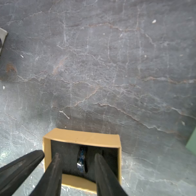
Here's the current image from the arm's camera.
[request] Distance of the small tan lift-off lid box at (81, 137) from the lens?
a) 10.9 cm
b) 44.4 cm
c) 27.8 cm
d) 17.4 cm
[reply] a
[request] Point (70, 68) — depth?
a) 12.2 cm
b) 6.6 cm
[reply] a
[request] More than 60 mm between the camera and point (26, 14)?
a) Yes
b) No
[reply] a
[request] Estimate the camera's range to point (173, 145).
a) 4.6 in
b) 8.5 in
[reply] a
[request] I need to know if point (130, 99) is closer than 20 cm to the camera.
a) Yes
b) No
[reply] a
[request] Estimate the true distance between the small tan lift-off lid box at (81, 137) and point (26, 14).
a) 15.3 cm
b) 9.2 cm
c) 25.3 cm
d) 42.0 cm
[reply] a
